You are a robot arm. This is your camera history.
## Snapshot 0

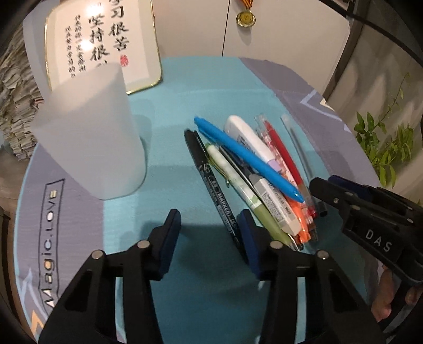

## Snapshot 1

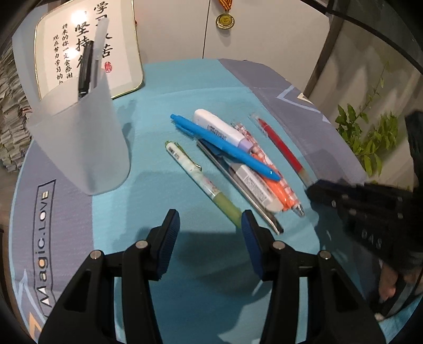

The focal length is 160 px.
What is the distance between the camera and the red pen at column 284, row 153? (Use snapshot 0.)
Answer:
Looks like 0.164 m.
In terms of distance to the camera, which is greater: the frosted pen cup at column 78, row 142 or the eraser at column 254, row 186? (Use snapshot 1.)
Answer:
My answer is the eraser.
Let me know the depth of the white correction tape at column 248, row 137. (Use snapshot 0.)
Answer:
Around 0.150 m.
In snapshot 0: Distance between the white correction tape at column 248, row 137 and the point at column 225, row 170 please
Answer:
Straight line: 0.039 m.
